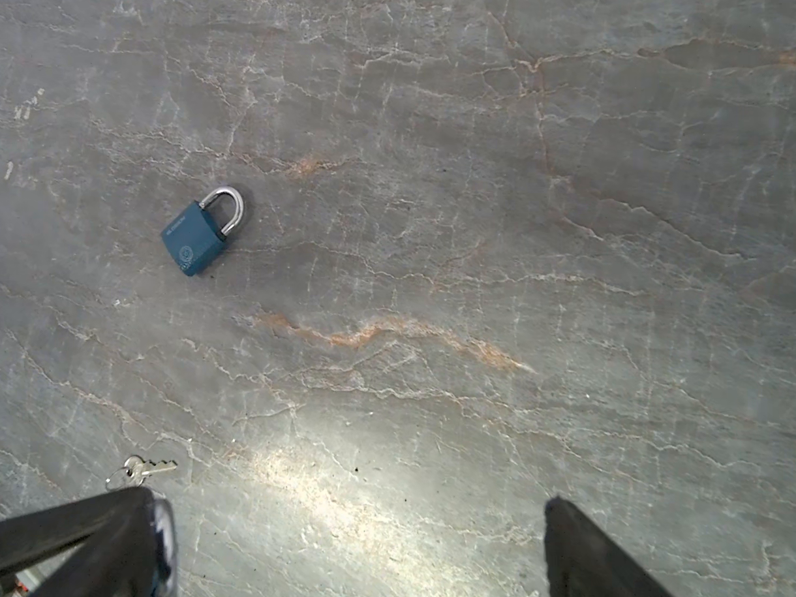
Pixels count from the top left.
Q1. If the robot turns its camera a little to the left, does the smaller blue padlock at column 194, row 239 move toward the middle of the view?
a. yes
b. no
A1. a

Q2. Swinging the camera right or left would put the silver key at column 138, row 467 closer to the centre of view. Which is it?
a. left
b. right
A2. a

